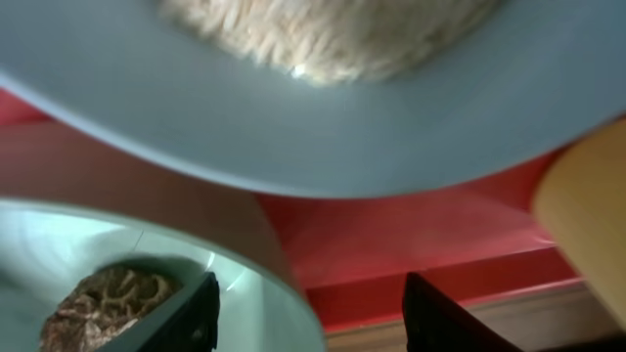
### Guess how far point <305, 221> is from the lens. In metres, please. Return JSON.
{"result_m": 0.119}

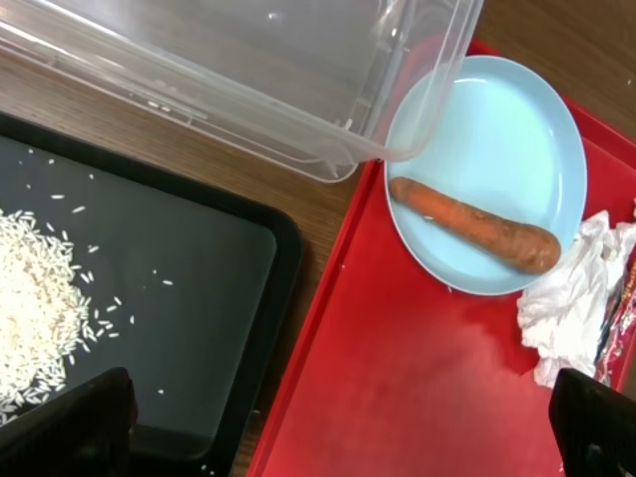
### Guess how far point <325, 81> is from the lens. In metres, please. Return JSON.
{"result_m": 0.311}

